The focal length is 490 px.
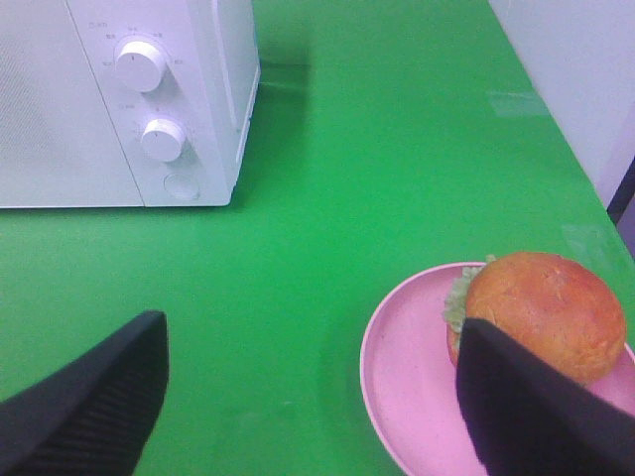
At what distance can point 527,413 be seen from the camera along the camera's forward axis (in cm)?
8.6

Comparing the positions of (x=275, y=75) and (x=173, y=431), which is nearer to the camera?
(x=173, y=431)

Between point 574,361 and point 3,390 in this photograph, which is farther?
point 3,390

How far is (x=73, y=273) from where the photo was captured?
48.4 centimetres

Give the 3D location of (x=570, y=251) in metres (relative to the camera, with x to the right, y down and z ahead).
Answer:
(0.248, 0.031, 0.494)

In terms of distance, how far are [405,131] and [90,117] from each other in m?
0.365

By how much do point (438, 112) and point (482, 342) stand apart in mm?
592

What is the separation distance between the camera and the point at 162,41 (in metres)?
0.397

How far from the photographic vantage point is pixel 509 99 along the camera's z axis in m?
0.675

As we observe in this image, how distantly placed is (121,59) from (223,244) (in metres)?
0.198

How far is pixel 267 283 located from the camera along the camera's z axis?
471mm

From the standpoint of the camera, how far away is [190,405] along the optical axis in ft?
1.287

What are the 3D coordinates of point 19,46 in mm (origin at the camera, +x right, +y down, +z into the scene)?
(-240, -140, 403)

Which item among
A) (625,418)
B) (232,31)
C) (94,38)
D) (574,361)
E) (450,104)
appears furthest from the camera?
(450,104)

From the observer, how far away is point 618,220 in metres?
0.572

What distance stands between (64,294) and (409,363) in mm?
321

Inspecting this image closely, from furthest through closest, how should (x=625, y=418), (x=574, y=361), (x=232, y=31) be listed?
1. (x=232, y=31)
2. (x=574, y=361)
3. (x=625, y=418)

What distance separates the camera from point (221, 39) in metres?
0.476

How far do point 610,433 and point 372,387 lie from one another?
0.330m

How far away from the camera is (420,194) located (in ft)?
1.811

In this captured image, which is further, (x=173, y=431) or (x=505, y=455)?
(x=173, y=431)

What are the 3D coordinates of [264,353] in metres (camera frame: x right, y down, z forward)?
(-0.046, 0.113, 0.421)

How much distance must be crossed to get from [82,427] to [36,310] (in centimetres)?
44.2
